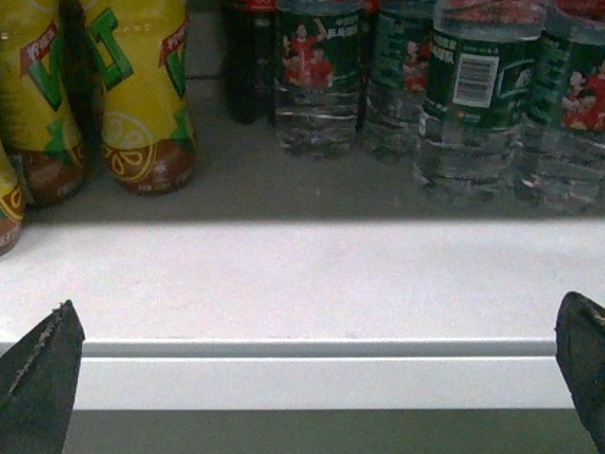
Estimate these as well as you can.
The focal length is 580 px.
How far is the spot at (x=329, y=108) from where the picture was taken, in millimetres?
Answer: 436mm
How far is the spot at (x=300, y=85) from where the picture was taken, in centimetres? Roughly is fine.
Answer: 43cm
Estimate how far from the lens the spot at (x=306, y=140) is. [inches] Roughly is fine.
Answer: 18in
